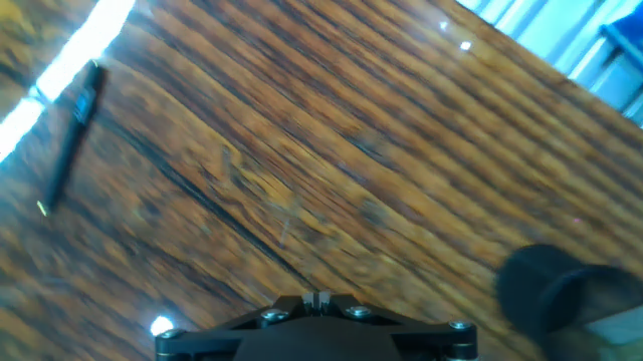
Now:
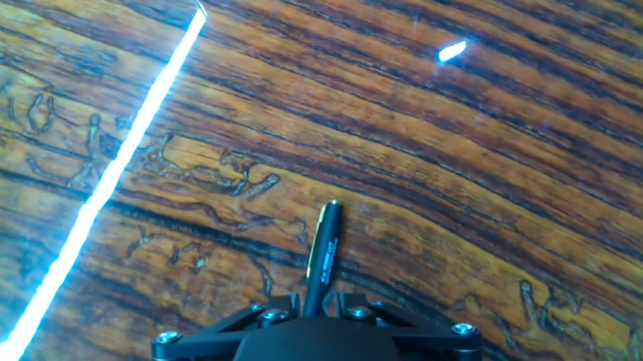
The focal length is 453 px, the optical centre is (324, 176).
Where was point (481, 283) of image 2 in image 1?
[198, 145]
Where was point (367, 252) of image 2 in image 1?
[121, 109]
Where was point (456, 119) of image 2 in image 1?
[200, 24]
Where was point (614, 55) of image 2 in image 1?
out of view
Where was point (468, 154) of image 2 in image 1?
[205, 51]
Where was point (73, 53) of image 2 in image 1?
out of view
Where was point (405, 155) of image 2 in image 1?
[159, 44]
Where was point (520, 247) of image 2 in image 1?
[230, 124]
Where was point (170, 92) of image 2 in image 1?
out of view
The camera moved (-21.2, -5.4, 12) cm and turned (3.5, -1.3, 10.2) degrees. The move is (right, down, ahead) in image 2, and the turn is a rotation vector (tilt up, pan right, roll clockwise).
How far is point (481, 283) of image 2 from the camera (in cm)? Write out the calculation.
Match in image 1: (198, 145)
Lens distortion: small
With the camera's turn undone = (198, 145) rotated by (-3.5, 1.3, -10.2) degrees = (208, 194)
Disparity in x = 208 − 481 = -273 px
Pixels from centre = 208 − 324 = -116 px
Depth = (focal length × move right − pixels from centre × move ahead) ÷ disparity = (453 × (-21.2) − (-116) × 12) ÷ (-273) = (-9603.6 − (-1392)) ÷ (-273) = -8211.6 ÷ (-273) = 30.1 cm
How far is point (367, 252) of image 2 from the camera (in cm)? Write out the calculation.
Match in image 1: (121, 109)
Lens distortion: small
With the camera's turn undone = (121, 109) rotated by (-3.5, 1.3, -10.2) degrees = (128, 173)
Disparity in x = 128 − 367 = -239 px
Pixels from centre = 128 − 324 = -196 px
Depth = (focal length × move right − pixels from centre × move ahead) ÷ disparity = (453 × (-21.2) − (-196) × 12) ÷ (-239) = (-9603.6 − (-2352)) ÷ (-239) = -7251.6 ÷ (-239) = 30.3 cm
